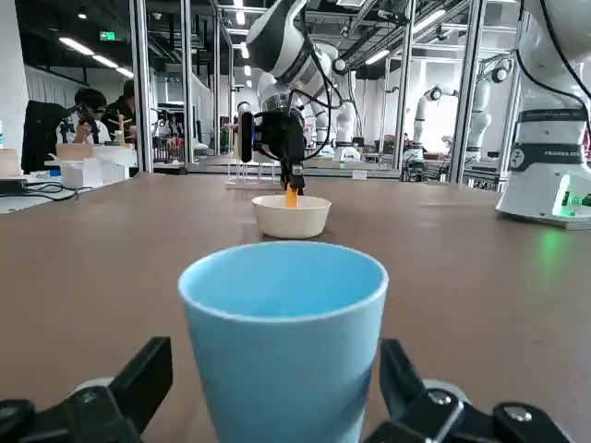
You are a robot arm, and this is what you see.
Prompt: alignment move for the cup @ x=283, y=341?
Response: right: 5 mm, then up: 23 mm

